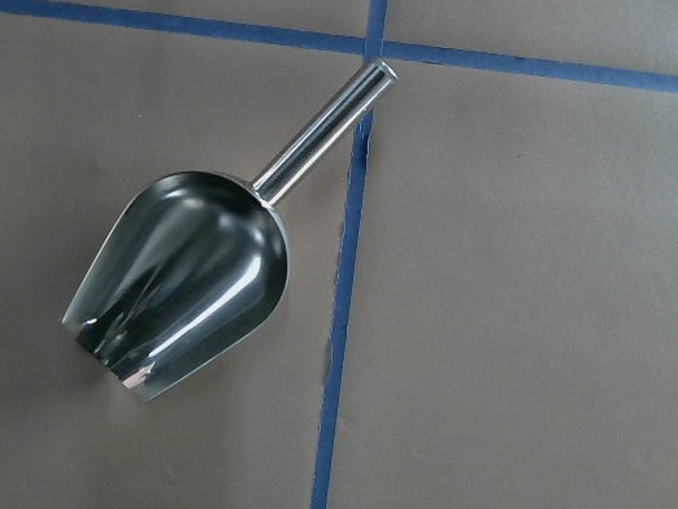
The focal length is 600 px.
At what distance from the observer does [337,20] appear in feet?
1.155

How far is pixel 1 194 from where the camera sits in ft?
1.167

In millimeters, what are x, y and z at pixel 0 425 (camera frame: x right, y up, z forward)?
(-207, -105, 369)

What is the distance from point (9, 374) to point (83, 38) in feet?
0.682

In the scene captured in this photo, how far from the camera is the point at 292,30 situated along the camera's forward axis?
1.155 feet

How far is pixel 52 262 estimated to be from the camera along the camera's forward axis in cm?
36.0

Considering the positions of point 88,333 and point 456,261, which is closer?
point 88,333

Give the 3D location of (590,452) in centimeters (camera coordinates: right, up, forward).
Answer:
(15.7, -12.4, 38.2)

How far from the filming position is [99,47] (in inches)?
13.76

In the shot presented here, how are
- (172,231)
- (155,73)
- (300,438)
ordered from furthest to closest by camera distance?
1. (300,438)
2. (155,73)
3. (172,231)

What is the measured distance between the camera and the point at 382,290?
368 mm

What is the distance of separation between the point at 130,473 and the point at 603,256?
320 mm

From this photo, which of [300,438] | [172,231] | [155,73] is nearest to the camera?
[172,231]

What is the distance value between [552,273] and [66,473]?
32.3cm

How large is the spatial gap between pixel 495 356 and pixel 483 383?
18mm

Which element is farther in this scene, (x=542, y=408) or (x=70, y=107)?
(x=542, y=408)

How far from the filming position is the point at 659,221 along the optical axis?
370 millimetres

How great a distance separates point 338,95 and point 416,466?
0.231 m

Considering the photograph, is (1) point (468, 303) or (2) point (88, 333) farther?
(1) point (468, 303)

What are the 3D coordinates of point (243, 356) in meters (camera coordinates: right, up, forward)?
(-0.058, -0.062, 0.369)

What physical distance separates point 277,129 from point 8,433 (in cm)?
24.8

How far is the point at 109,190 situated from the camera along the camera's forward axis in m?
0.358

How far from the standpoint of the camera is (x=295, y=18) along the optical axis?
1.152 feet
